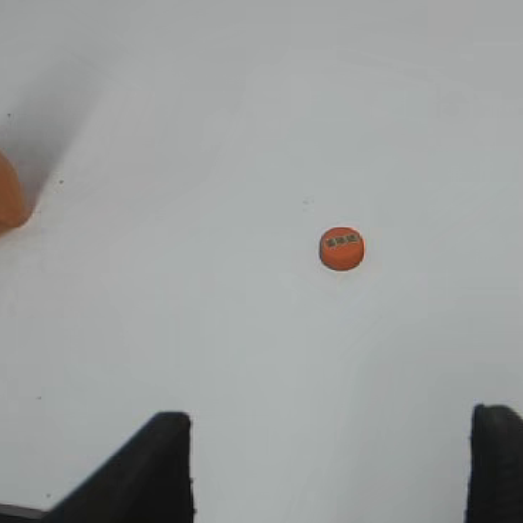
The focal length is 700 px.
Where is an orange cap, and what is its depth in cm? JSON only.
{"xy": [341, 249], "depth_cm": 44.0}
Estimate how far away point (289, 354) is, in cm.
40.7
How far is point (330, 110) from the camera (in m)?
0.541
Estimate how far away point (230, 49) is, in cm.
58.9
